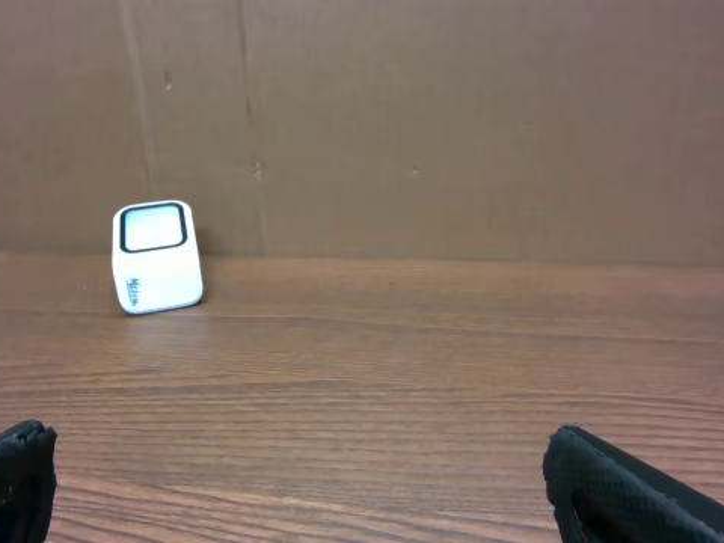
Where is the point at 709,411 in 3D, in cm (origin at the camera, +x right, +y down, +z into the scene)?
(25.6, 10.3, 38.7)

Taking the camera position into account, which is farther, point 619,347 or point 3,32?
point 3,32

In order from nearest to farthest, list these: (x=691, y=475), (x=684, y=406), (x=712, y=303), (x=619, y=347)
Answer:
1. (x=691, y=475)
2. (x=684, y=406)
3. (x=619, y=347)
4. (x=712, y=303)

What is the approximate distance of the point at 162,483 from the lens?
1.019 feet

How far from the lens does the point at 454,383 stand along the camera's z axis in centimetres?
41.2

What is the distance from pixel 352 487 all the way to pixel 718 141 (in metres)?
0.530

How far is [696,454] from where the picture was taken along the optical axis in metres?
0.347

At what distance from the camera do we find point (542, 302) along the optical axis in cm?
53.6

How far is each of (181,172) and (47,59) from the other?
0.700 feet

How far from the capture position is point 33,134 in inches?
24.05

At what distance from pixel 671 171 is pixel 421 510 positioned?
0.480 m

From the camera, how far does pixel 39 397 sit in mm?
385

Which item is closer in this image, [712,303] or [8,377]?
[8,377]

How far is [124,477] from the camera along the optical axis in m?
0.315

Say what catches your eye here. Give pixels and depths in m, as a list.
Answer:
- scanner (156, 257): 0.500 m
- brown cardboard wall (438, 121): 0.566 m

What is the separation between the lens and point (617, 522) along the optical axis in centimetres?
7.9

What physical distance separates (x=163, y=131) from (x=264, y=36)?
175 mm

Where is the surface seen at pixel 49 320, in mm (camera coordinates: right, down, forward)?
(-340, 53, 498)
